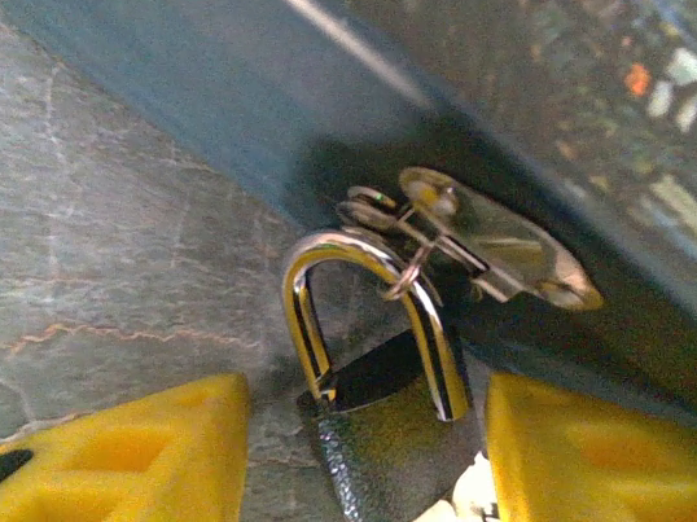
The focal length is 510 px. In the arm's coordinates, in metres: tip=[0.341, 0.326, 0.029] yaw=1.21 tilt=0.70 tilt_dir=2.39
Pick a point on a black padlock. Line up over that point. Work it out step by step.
Black padlock: pixel (389, 446)
Spot straight below the gripper: (370, 397)
Error right in the image: about 0.001 m
Error up in the image: about -0.007 m
Image right, in the arm's axes = (cos(yaw), sin(yaw)) = (cos(1.21), sin(1.21)) = (0.353, 0.936)
Image up, in the arm's axes = (-sin(yaw), cos(yaw)) = (-0.936, 0.353)
Move = error right * image right + error up * image up = 0.001 * (0.353, 0.936) + (-0.007) * (-0.936, 0.353) = (0.007, -0.002) m
New position = tip + move = (0.341, 0.326) + (0.007, -0.002) = (0.348, 0.324) m
Length of the move = sqrt(0.007^2 + (-0.002)^2) = 0.007 m
Already lined up (within 0.02 m)? 0.007 < 0.02, so yes
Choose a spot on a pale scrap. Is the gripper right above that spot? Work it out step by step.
Pale scrap: pixel (469, 495)
Spot straight below the gripper: (370, 397)
Error right in the image: about 0.020 m
Error up in the image: about -0.020 m
Image right, in the arm's axes = (cos(yaw), sin(yaw)) = (cos(1.21), sin(1.21)) = (0.353, 0.936)
Image up, in the arm's axes = (-sin(yaw), cos(yaw)) = (-0.936, 0.353)
Move = error right * image right + error up * image up = 0.020 * (0.353, 0.936) + (-0.020) * (-0.936, 0.353) = (0.026, 0.012) m
New position = tip + move = (0.341, 0.326) + (0.026, 0.012) = (0.367, 0.338) m
Length of the move = sqrt(0.026^2 + 0.012^2) = 0.029 m
Lined up (within 0.02 m)? 0.029 >= 0.02, so no
